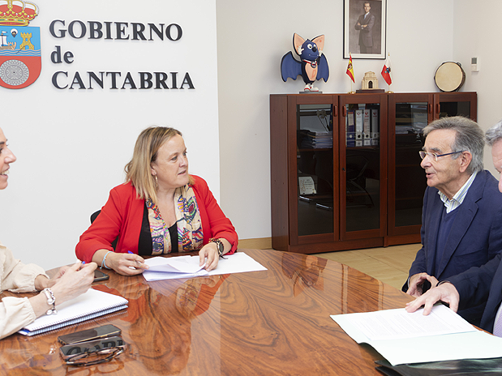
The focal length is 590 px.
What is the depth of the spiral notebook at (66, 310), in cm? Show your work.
Endpoints: (17, 332), (125, 298)
Physical size ≈ 34.5 cm
Apparent size = √((125 − 17)² + (332 − 298)²) = 113 px
Distance = focal length × physical size / apparent size = 590 × 34.5 / 113 = 180.1 cm
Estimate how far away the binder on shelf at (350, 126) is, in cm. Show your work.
Endpoints: (350, 109), (350, 146)
Physical size ≈ 36.9 cm
Apparent size = 146 − 109 = 37 px
Distance = focal length × physical size / apparent size = 590 × 36.9 / 37 = 588.4 cm
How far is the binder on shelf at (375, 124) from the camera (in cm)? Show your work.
Endpoints: (375, 108), (375, 145)
Physical size ≈ 37.2 cm
Apparent size = 145 − 108 = 37 px
Distance = focal length × physical size / apparent size = 590 × 37.2 / 37 = 593.2 cm
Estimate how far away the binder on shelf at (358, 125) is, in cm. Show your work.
Endpoints: (359, 109), (358, 146)
Physical size ≈ 37.0 cm
Apparent size = √((359 − 358)² + (146 − 109)²) = 37 px
Distance = focal length × physical size / apparent size = 590 × 37.0 / 37 = 590.0 cm
